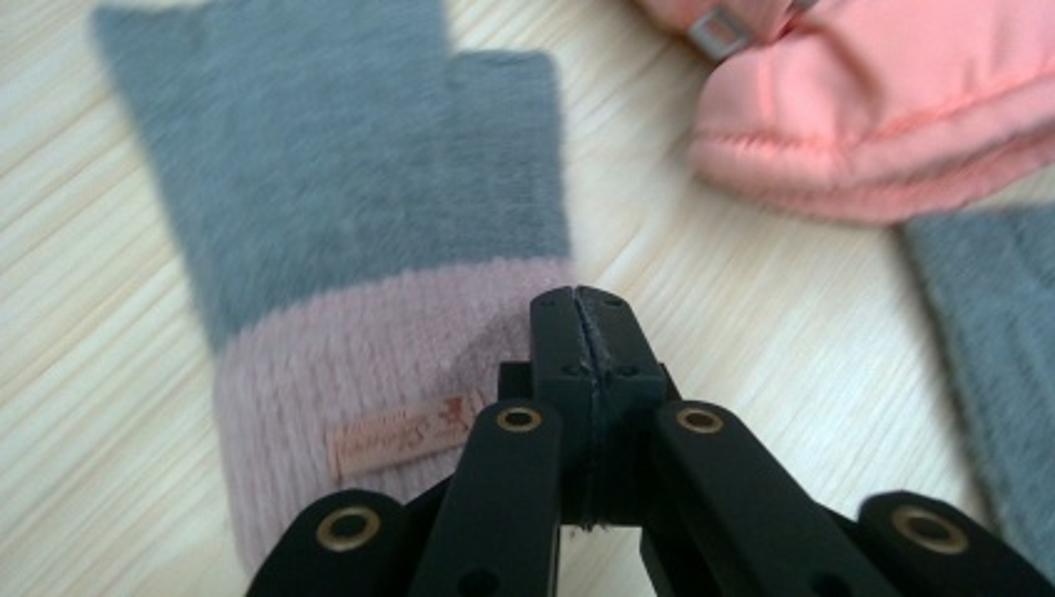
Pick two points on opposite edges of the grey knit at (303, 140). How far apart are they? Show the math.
Real span ≈ 11.0 cm
Edge pixels: (160, 179), (551, 73)
Apparent span = √((551 - 160)² + (179 - 73)²) = 405 px
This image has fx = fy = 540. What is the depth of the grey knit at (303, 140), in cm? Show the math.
Depth = focal length × real span / apparent span = 540 × 11.0 / 405 = 14.7 cm
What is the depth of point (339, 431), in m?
0.100
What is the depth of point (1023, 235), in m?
0.132
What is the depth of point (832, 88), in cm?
10.6
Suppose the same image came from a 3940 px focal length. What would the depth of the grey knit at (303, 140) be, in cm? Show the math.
Depth = focal length × real span / apparent span = 3940 × 11.0 / 405 = 107.0 cm
